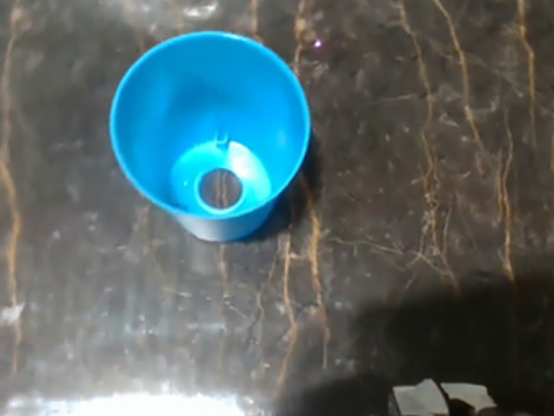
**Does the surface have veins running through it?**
Yes, the dark surface has tan-brown veins running through it.

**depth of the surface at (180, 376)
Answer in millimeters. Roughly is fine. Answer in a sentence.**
The range from the camera to the surface at (180, 376) is 353 millimeters.

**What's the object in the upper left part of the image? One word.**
Cup

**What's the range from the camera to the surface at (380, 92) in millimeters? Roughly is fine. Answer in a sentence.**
The distance from the camera to the surface at (380, 92) is 393 millimeters.

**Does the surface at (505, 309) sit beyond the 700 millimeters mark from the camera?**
No.

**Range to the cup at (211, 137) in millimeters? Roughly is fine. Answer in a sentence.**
The estimated depth of the cup at (211, 137) from the camera is 377 millimeters.

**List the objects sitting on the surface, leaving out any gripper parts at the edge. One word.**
Cup

